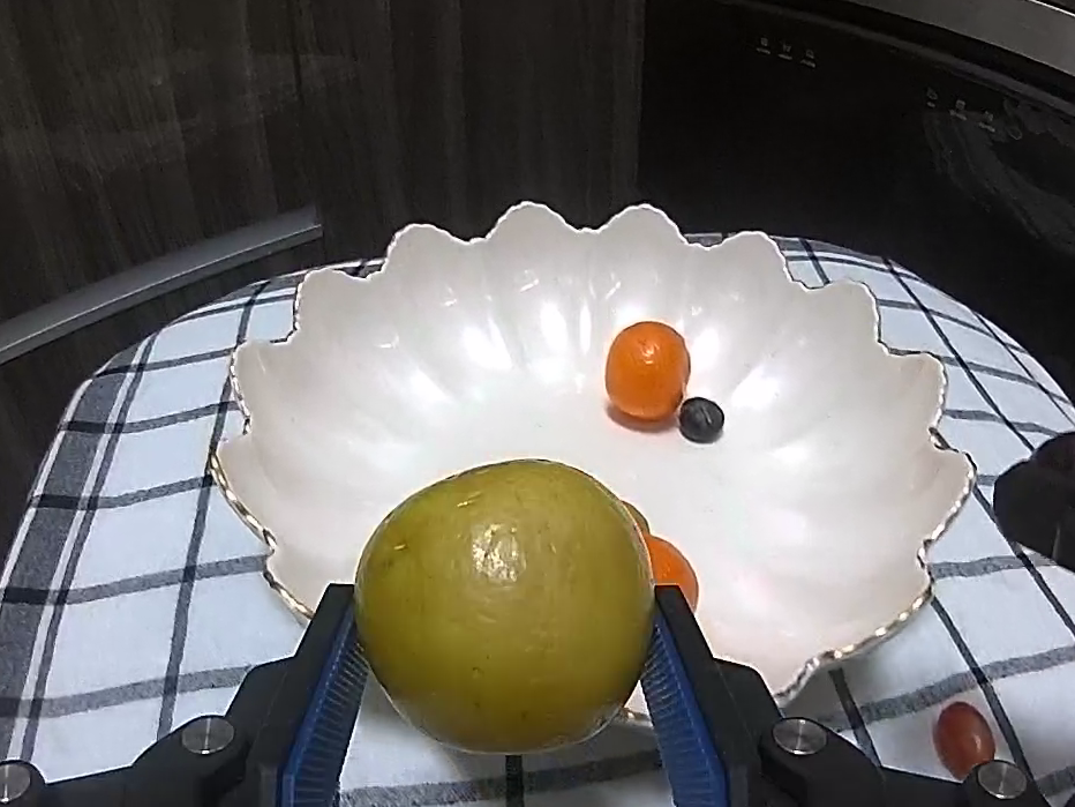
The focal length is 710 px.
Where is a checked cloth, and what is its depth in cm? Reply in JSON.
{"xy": [140, 562], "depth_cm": 27.3}
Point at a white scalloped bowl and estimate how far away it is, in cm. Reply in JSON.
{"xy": [396, 351], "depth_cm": 33.7}
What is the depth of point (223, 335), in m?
0.405
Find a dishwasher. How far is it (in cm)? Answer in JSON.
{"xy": [915, 146], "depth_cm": 52.2}
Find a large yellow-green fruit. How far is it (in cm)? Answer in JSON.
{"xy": [504, 604], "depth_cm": 9.2}
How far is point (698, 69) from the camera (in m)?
0.693
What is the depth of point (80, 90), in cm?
47.9
